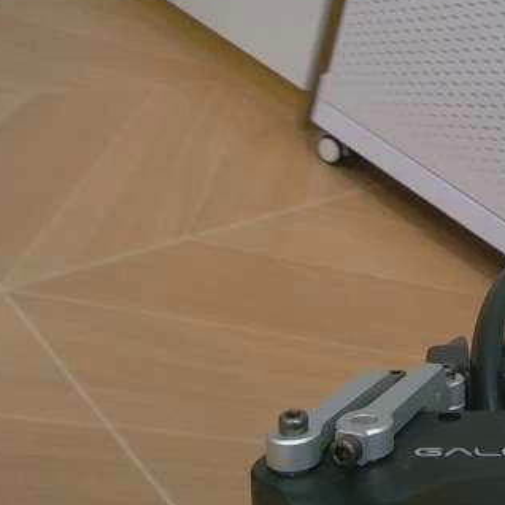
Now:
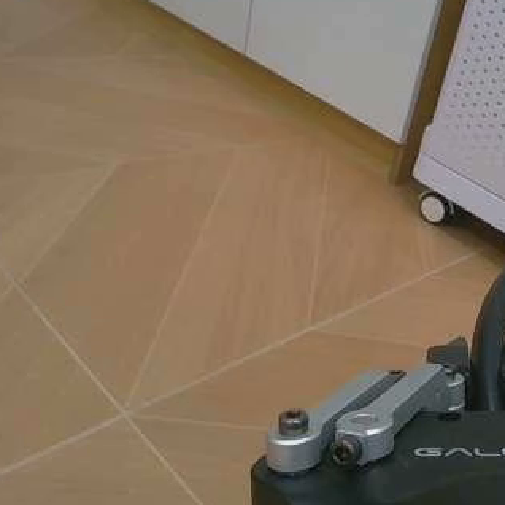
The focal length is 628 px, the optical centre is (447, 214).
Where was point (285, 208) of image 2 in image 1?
[189, 141]
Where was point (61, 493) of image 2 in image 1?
out of view
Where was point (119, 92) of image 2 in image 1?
[49, 32]
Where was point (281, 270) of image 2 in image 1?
[173, 191]
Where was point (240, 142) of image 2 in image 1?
[159, 82]
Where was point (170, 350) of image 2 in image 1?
[54, 244]
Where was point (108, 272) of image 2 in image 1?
[9, 180]
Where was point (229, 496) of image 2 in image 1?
[83, 353]
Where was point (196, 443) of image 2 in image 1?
[62, 314]
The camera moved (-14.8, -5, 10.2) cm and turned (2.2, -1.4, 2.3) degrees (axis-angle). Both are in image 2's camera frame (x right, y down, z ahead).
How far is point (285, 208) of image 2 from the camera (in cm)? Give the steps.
In image 1: (189, 141)
Lens distortion: small
Without the rotation = (189, 141) rotated by (-2.2, 1.4, -2.3) degrees = (205, 176)
Parallax in x = 205 − 285 = -80 px
Pixels from centre = 205 − 447 = -242 px
Depth = (focal length × move right − pixels from centre × move ahead) ÷ parallax = (628 × (-14.8) − (-242) × 10.2) ÷ (-80) = (-9294.4 − (-2468.4)) ÷ (-80) = -6826 ÷ (-80) = 85.3 cm
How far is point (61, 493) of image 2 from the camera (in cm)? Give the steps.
In image 1: out of view, so can't triangulate
Depth ≈ 43.3 cm
